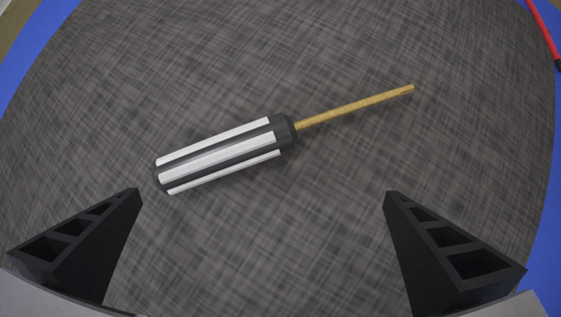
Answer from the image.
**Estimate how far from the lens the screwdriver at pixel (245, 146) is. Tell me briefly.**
The camera is separated from the screwdriver at pixel (245, 146) by 11.0 cm.

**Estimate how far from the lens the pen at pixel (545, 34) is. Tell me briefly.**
The camera is separated from the pen at pixel (545, 34) by 14.1 cm.

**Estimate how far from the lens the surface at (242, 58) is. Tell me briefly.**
The camera is separated from the surface at (242, 58) by 14.1 cm.

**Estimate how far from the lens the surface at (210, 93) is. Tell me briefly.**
The camera is separated from the surface at (210, 93) by 13.7 cm.

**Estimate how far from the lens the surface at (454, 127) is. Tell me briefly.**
The camera is separated from the surface at (454, 127) by 12.7 cm.

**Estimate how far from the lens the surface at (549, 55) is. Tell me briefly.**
The camera is separated from the surface at (549, 55) by 14.0 cm.

